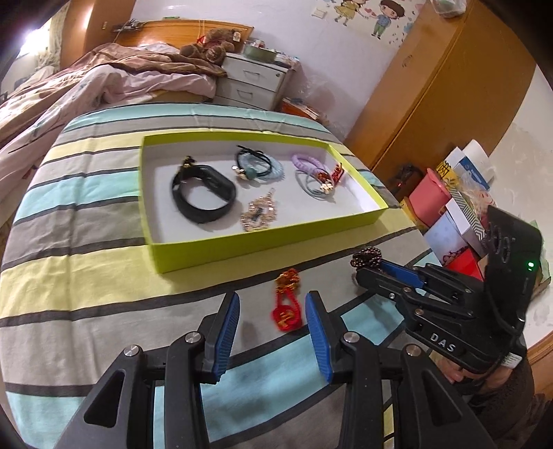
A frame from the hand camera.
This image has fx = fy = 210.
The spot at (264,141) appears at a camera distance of 26.3 cm.
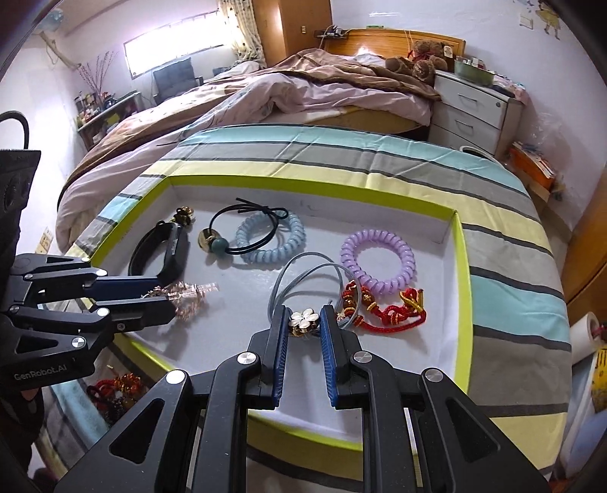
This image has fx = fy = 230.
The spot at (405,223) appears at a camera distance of 15.8 cm.
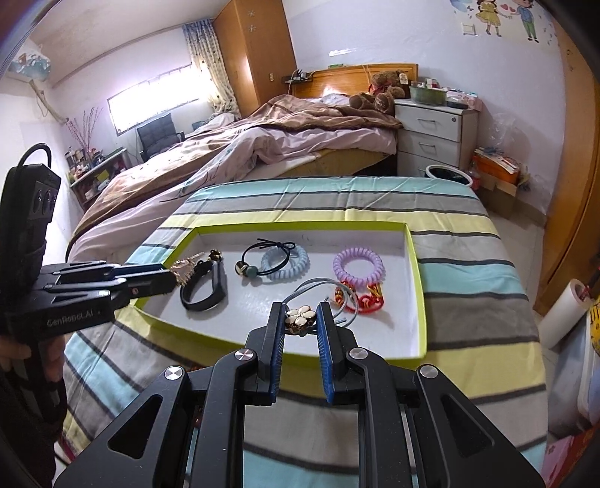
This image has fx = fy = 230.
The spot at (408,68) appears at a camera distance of 104.3 cm.
